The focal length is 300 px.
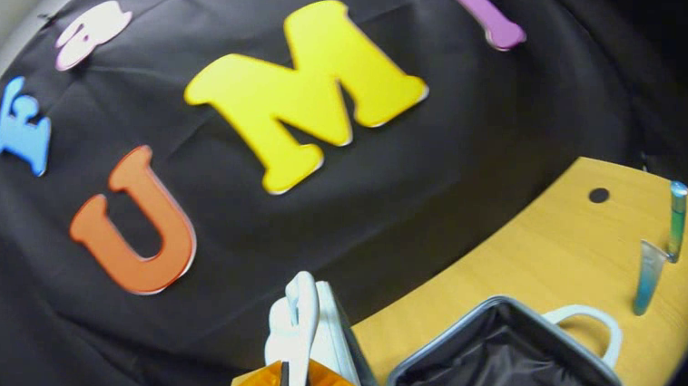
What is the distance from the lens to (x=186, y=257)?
49.5 cm

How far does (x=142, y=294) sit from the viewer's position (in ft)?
1.60

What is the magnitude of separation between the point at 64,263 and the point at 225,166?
50.7 centimetres

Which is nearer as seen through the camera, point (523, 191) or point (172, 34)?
point (172, 34)

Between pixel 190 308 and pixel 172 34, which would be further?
pixel 190 308

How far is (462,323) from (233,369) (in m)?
0.56

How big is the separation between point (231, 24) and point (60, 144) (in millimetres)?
485

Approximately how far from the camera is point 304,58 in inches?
18.18

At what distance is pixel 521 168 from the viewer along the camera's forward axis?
55.4 centimetres

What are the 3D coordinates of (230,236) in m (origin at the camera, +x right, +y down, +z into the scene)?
(-0.208, 0.089, 0.500)

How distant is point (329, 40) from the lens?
46.0 cm

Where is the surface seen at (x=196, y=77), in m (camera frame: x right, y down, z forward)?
(-0.252, -0.253, 0.445)

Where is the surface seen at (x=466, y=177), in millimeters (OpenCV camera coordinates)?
(242, -43, 536)

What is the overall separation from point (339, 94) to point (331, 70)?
0.05m

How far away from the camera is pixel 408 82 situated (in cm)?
49.0

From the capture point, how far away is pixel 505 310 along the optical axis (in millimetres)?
341

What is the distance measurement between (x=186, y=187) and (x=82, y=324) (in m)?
0.53

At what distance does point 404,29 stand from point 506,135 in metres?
0.31

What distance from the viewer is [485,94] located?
0.51 metres

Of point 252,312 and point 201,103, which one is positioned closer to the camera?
point 201,103

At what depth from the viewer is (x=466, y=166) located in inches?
20.94
